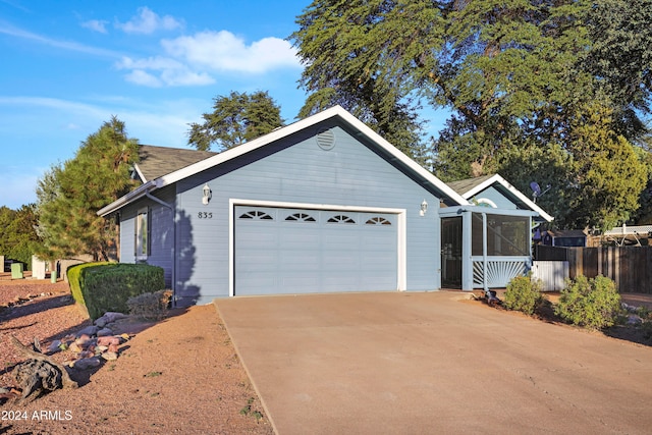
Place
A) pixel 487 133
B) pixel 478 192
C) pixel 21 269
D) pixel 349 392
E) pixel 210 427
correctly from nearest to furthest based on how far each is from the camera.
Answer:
pixel 210 427 → pixel 349 392 → pixel 478 192 → pixel 21 269 → pixel 487 133

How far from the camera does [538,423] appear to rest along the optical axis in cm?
445

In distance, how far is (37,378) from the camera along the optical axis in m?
5.15

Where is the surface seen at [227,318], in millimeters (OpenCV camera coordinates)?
(-1771, 1817, 8984)

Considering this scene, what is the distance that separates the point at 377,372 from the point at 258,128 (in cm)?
3921

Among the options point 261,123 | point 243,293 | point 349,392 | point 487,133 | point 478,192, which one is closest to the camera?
point 349,392

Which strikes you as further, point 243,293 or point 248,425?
point 243,293

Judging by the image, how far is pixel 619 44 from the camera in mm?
13805

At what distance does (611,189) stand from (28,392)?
83.0 feet

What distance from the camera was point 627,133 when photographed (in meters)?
26.7

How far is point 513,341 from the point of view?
307 inches

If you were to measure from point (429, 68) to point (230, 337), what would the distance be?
23.7m

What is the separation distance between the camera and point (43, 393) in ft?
16.9

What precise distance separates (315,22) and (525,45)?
12112mm

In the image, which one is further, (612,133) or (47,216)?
(612,133)

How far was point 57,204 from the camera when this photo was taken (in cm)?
1667

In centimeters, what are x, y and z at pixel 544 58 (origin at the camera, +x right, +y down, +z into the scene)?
(1114, -810, 2542)

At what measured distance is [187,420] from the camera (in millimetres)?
4406

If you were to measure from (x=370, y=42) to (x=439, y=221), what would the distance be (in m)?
16.4

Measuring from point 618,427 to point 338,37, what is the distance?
27062mm

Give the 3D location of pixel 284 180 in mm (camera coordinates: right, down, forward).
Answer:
(-1031, -916, 12461)

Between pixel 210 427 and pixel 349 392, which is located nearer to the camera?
pixel 210 427

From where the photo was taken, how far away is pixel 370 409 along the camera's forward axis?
15.5 ft
